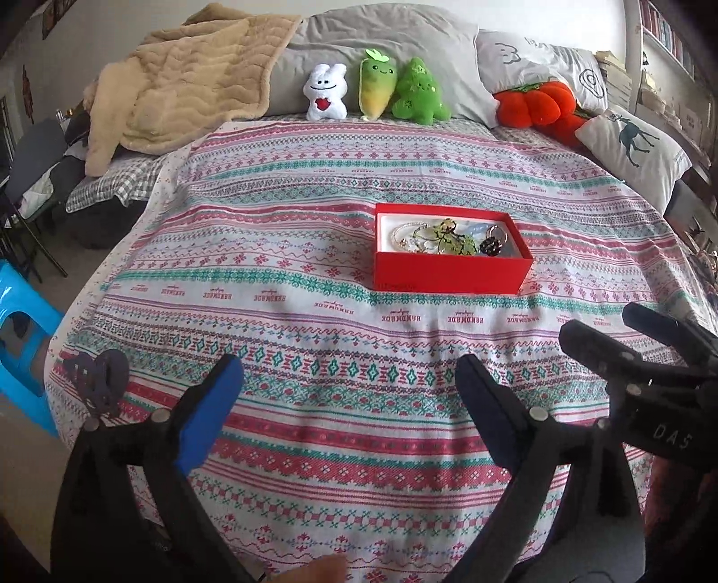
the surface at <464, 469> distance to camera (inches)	6.3
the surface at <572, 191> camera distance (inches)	16.1
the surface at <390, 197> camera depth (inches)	15.9
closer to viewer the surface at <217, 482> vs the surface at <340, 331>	surface at <217, 482>
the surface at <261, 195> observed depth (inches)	16.9
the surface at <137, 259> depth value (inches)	14.1
